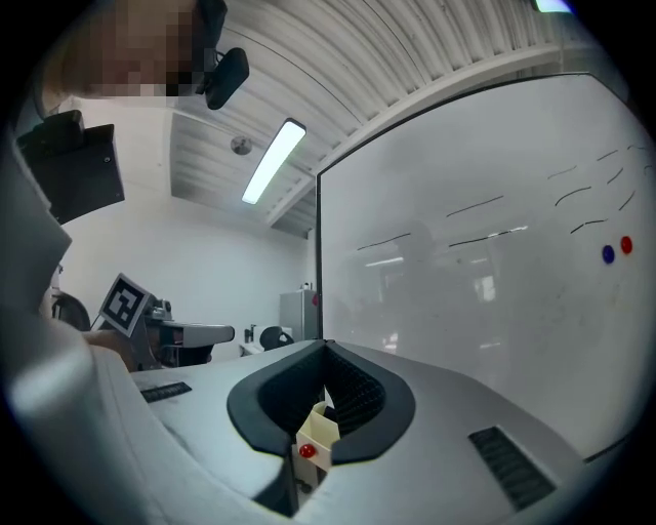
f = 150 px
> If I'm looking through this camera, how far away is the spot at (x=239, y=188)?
2.14 m
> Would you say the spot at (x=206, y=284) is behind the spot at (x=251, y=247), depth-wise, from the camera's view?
No
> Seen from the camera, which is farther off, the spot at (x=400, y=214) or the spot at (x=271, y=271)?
The spot at (x=271, y=271)
